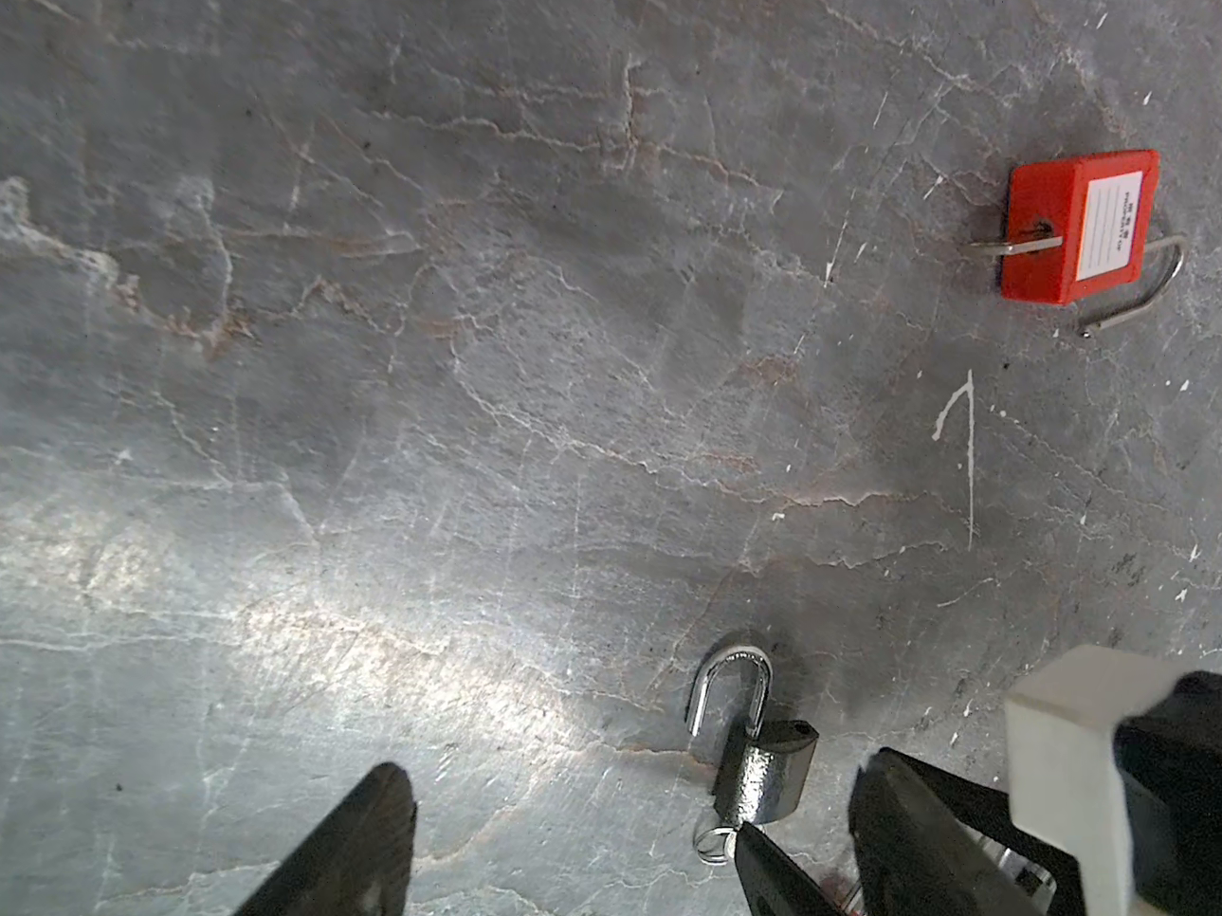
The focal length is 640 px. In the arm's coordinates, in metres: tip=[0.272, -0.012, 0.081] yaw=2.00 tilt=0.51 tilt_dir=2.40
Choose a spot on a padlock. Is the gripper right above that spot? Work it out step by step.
Padlock: pixel (766, 758)
Going straight down, the gripper lands at: (492, 586)
Error right in the image ≈ 0.084 m
Error up in the image ≈ -0.075 m
Image right, in the arm's axes = (cos(yaw), sin(yaw)) = (cos(2.00), sin(2.00)) = (-0.416, 0.909)
Image up, in the arm's axes = (-sin(yaw), cos(yaw)) = (-0.909, -0.416)
Move = error right * image right + error up * image up = 0.084 * (-0.416, 0.909) + (-0.075) * (-0.909, -0.416) = (0.033, 0.108) m
Target = tip + move = (0.272, -0.012) + (0.033, 0.108) = (0.305, 0.096) m
Length of the move = sqrt(0.033^2 + 0.108^2) = 0.113 m
Lined up (within 0.02 m)? 0.113 >= 0.02, so no
